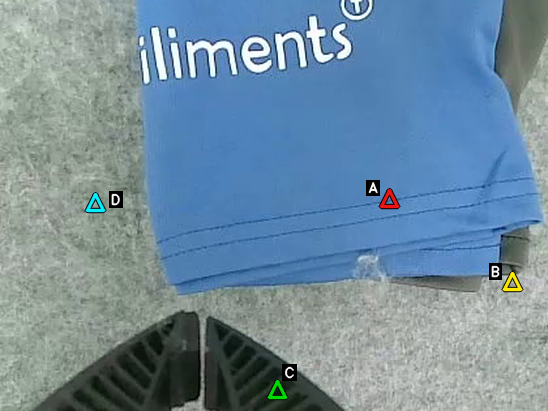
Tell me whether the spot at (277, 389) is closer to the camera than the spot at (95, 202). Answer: yep
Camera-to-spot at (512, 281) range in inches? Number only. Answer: 11.9
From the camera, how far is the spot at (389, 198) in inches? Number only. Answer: 9.2
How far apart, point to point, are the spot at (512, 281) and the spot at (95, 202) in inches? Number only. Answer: 8.1
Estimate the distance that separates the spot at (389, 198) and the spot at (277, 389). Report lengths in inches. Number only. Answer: 5.4
